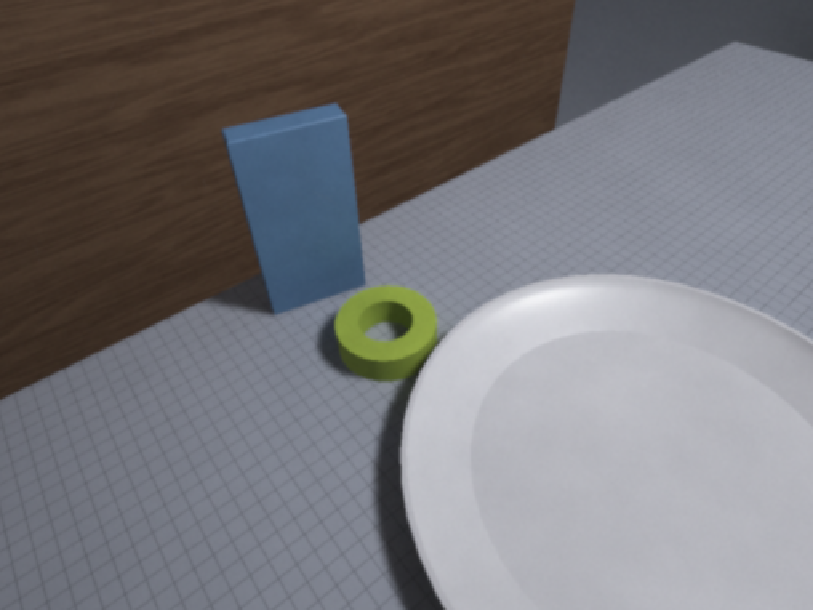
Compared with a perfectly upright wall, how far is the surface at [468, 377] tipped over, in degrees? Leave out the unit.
67

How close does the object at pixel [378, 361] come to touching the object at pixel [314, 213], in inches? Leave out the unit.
0.9

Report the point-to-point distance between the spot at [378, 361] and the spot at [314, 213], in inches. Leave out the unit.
3.6

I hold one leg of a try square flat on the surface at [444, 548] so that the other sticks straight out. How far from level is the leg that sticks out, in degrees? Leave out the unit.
62

